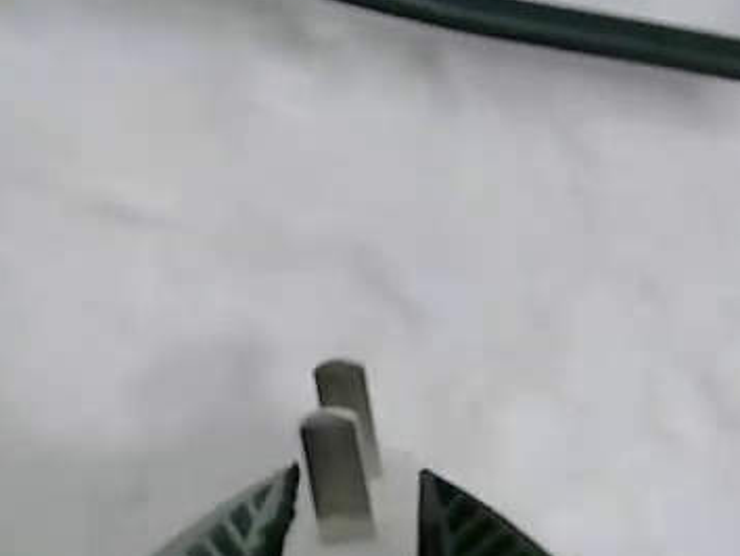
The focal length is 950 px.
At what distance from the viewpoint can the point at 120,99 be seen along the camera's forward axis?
127 mm

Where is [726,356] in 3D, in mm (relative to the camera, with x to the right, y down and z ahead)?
(53, 12, 141)

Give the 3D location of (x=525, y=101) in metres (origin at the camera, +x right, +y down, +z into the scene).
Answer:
(0.021, -0.023, 0.128)

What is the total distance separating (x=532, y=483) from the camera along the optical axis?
14.8 cm

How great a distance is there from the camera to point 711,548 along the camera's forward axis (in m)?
0.15

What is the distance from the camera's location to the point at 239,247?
134 millimetres

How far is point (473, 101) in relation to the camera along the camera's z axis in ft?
0.42

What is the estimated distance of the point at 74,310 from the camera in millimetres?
138

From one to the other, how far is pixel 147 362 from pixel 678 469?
0.08 m

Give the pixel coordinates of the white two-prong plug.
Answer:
(350, 544)

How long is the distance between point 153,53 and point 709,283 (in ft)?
0.27

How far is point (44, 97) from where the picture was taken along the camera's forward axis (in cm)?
12.7

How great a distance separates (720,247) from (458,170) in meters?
0.04

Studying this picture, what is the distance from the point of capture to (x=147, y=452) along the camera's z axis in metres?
0.15

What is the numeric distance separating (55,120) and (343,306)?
0.154 feet

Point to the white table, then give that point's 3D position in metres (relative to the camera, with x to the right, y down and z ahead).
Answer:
(28, 251), at (-0.049, -0.004, 0.135)
